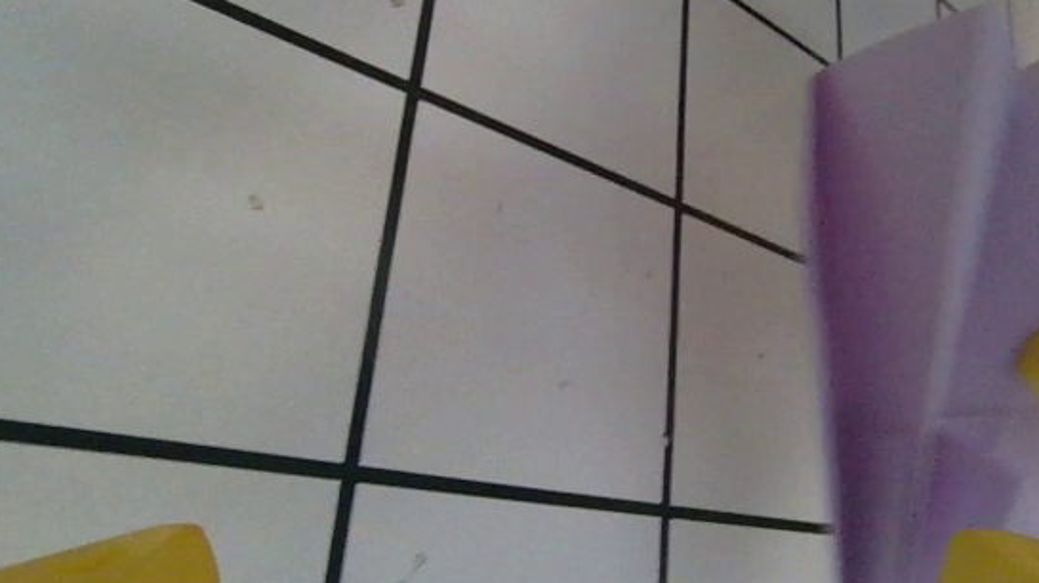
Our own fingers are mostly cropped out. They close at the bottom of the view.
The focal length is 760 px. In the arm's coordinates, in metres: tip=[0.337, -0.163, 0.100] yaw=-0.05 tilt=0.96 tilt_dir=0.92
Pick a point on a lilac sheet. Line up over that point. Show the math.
Lilac sheet: at (942, 427)
Going straight down, the gripper lands at: (307, 541)
Gap right in the image ≈ 0.128 m
Gap up in the image ≈ 0.026 m
Image right, in the arm's axes = (cos(yaw), sin(yaw)) = (cos(-0.05), sin(-0.05)) = (0.999, -0.050)
Image up, in the arm's axes = (-sin(yaw), cos(yaw)) = (0.050, 0.999)
Move = gap right * image right + gap up * image up = 0.128 * (0.999, -0.050) + 0.026 * (0.050, 0.999) = (0.129, 0.020) m
Goal = tip + move = (0.337, -0.163) + (0.129, 0.020) = (0.466, -0.143) m
Distance to move = sqrt(0.129^2 + 0.020^2) = 0.131 m
Lined up before the move (within 0.02 m)? 0.131 >= 0.02, so no
